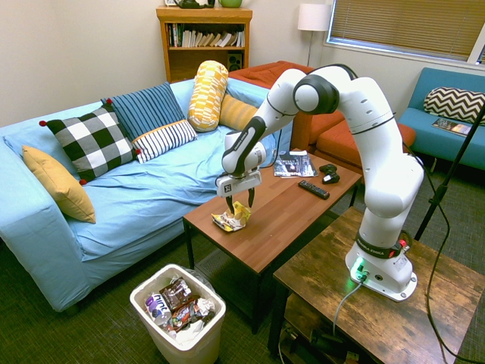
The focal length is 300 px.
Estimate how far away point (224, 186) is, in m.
1.20
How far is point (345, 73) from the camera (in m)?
0.81
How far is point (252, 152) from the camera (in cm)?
107.7
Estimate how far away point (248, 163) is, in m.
1.06
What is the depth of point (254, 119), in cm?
94.4
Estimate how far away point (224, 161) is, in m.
1.06
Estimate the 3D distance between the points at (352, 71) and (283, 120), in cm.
23.5
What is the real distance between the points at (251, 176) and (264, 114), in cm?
37.3
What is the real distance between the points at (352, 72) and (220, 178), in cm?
60.8
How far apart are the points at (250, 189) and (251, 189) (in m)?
0.004
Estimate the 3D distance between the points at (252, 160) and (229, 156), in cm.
8.7
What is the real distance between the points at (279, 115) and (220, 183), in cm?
39.7
